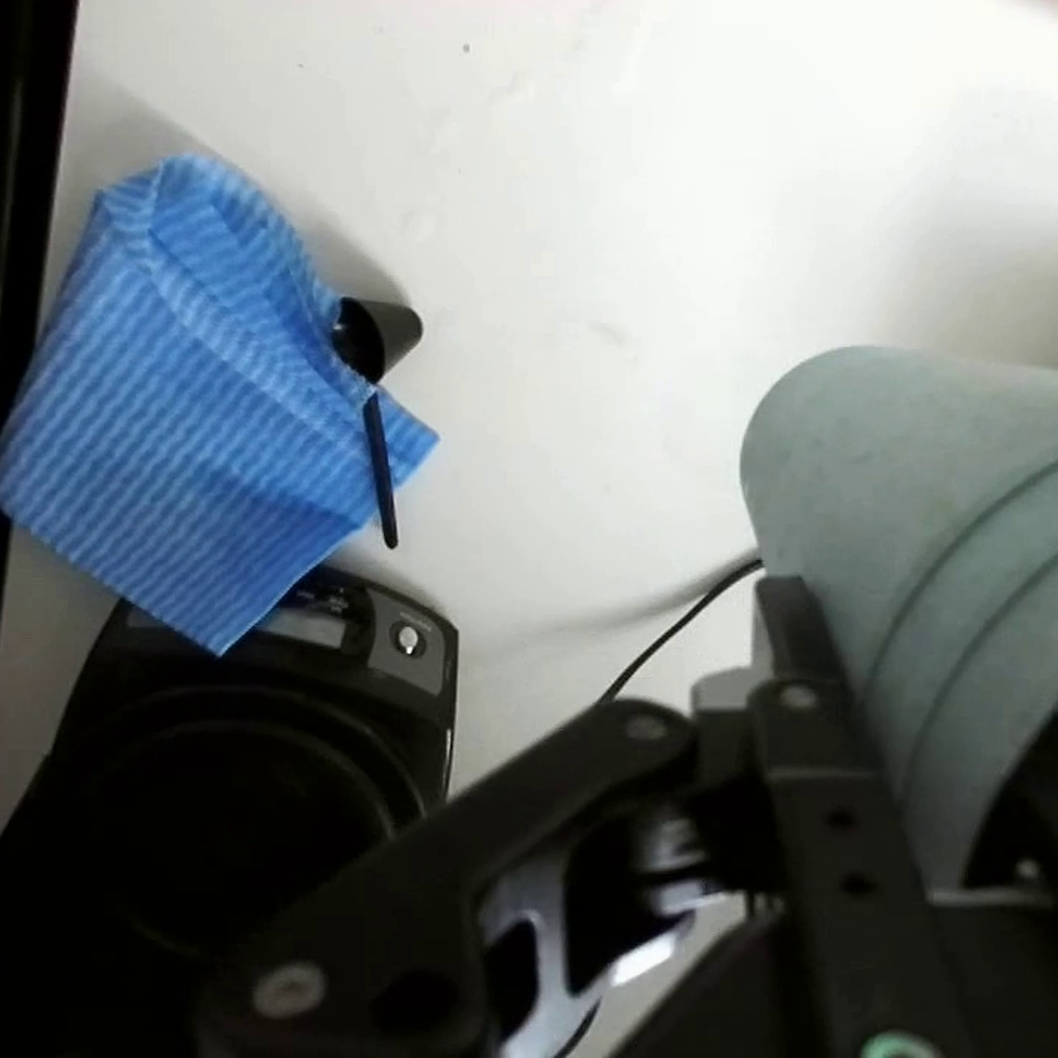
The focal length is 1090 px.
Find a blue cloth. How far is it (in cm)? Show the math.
Pixel: (181, 460)
Edges: (90, 572), (304, 251)
Size in pixels = √((304 - 90)² + (572 - 251)²) = 386 px
Physical size ≈ 16.2 cm
Depth = focal length × physical size / size in pixels = 1090 × 16.2 / 386 = 45.7 cm
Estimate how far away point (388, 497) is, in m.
0.468
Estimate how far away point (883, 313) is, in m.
0.476
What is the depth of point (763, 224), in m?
0.455
